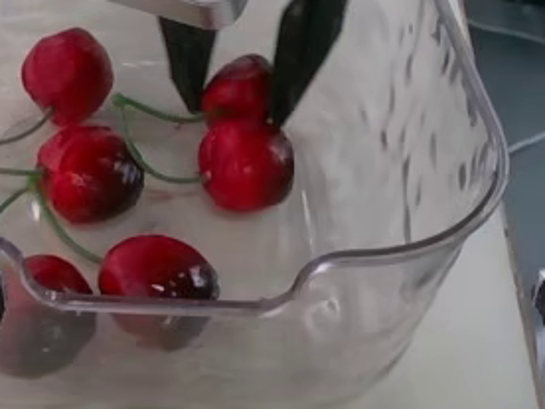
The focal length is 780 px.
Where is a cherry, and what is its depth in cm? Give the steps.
Location: (245, 153)
Edges: (200, 165), (293, 165)
Size in the image = 293 - 200 = 93 px
Real size: about 2.9 cm
Depth = focal length * real size / size in the image = 780 * 2.9 / 93 = 24.3 cm
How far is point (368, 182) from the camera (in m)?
0.26
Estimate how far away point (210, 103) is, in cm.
25.2
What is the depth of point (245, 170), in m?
0.23
